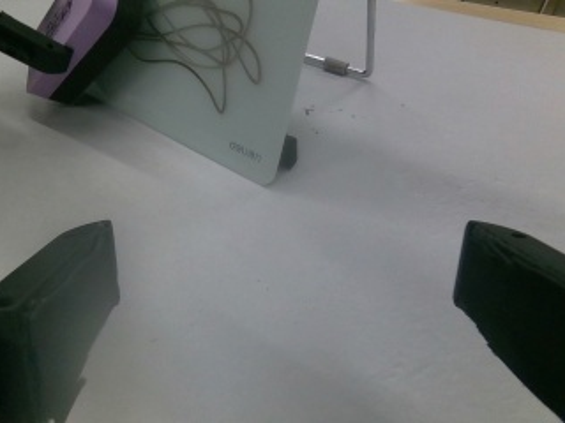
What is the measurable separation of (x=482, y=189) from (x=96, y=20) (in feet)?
0.73

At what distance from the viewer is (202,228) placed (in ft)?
0.60

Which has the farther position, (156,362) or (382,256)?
(382,256)

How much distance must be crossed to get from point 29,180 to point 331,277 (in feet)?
0.57

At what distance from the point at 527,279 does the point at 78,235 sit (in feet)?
0.29

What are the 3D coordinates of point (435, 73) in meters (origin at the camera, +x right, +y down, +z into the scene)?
(0.111, -0.101, 0.289)

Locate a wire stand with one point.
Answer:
[336, 67]

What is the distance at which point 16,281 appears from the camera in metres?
0.06

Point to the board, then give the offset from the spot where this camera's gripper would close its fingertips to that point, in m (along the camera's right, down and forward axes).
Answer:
[230, 106], offset (-0.027, -0.062, 0.088)

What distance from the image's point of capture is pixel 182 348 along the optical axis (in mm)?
140

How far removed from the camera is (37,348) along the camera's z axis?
57mm

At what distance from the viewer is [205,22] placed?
0.641 feet

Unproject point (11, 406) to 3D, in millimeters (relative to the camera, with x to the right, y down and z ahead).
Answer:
(-44, 31, 58)

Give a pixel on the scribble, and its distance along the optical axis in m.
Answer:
(218, 43), 0.194 m

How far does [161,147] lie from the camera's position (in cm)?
22.7

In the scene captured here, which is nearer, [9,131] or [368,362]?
[368,362]

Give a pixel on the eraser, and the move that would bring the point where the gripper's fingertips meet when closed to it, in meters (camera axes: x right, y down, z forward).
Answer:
(76, 39), offset (-0.114, -0.103, 0.092)

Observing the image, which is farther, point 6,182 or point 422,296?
point 6,182

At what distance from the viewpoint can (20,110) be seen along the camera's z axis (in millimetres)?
259

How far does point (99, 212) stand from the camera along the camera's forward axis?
18.9 centimetres

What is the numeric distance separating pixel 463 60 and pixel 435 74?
1.31 inches
